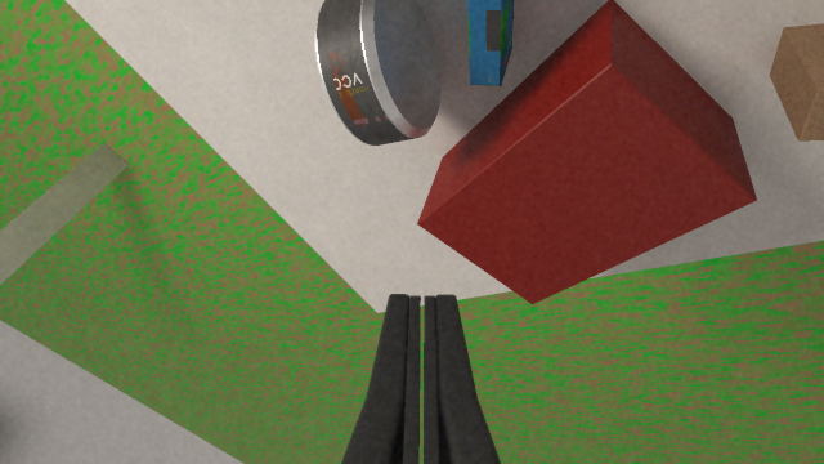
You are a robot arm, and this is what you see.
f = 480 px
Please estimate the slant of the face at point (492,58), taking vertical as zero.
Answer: 90°
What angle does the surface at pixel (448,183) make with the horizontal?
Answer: 90°
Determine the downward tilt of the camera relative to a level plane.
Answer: 41°
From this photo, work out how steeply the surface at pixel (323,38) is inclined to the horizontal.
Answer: 48°
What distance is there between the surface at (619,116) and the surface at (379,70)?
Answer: 0.113 m
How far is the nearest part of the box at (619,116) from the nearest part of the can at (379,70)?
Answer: 0.031 m
